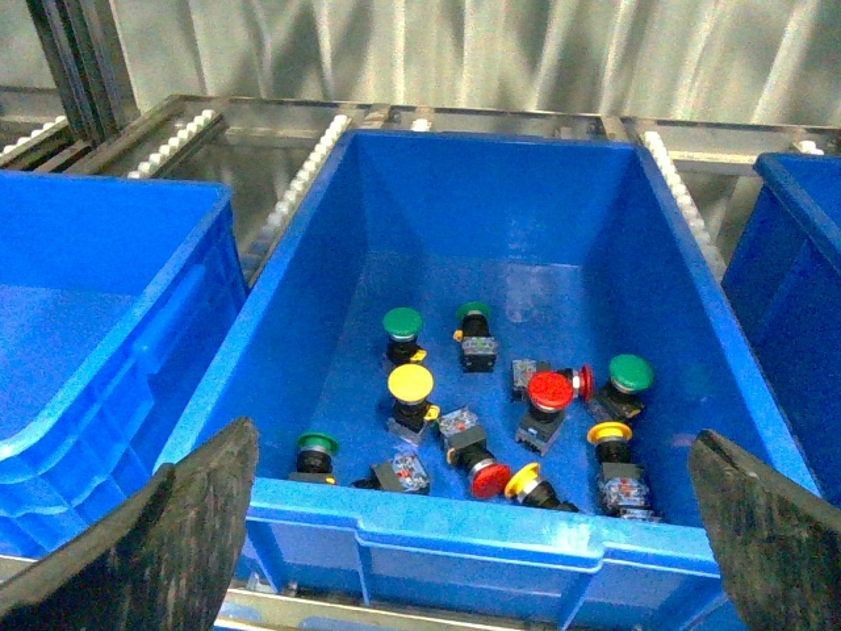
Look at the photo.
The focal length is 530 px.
### how far is the red button at (551, 389) off the gripper centerline, left or right (centimeters)? No need to be exact.
right: 10

### From the tips of the fingers, how far is it to the yellow button at (410, 381) (centimeters)? No need to be exact.
35

### Forward gap along the gripper's pointing direction between gripper tips and the red button at (551, 389) (centimeters)? No need to be exact.
27

